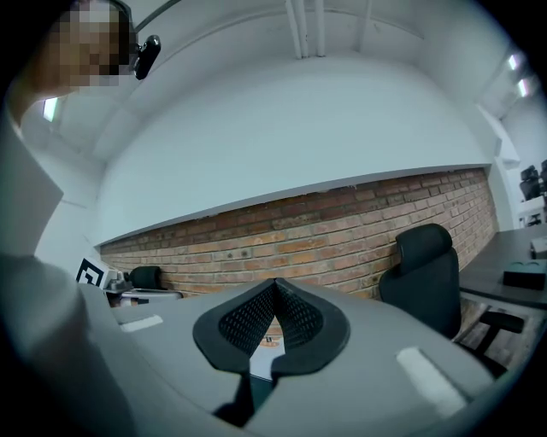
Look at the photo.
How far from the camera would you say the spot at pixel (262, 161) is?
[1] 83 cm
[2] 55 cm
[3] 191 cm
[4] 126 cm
[2]
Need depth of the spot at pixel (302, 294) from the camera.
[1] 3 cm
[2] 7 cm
[2]
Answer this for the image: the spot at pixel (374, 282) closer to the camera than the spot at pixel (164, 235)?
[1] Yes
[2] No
[1]
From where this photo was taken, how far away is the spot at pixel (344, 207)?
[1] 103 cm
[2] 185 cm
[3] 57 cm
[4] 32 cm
[3]
